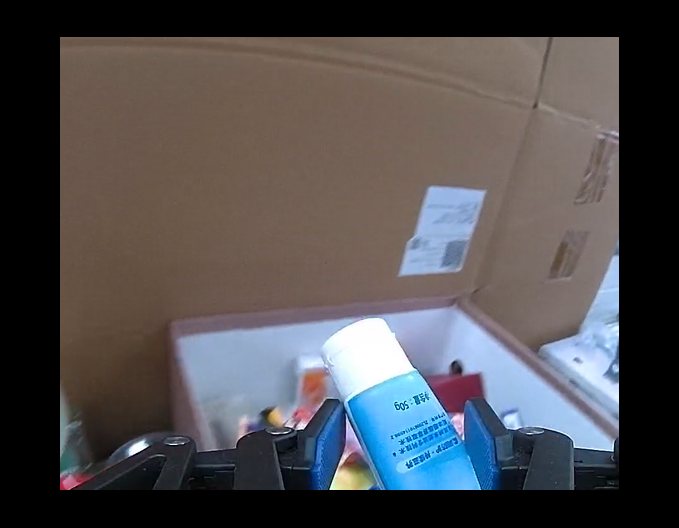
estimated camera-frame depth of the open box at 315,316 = 41.9 cm
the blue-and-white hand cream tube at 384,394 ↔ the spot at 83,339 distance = 28.2 cm
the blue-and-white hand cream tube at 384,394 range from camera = 14.2 cm
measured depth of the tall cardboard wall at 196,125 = 29.7 cm
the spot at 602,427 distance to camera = 33.2 cm
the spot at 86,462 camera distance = 31.9 cm
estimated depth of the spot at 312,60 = 31.1 cm
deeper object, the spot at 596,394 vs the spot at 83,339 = the spot at 596,394
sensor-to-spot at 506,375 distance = 43.3 cm
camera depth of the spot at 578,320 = 69.8 cm
